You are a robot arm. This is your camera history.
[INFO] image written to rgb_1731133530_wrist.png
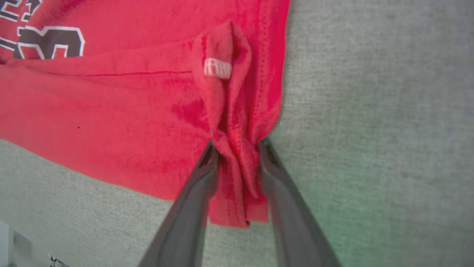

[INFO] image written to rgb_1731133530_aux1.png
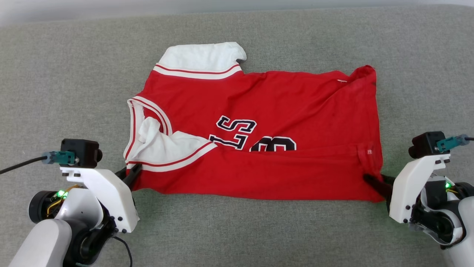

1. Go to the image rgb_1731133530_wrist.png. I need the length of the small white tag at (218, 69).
Lengthwise, the small white tag at (218, 69) comes in at around 0.5in.
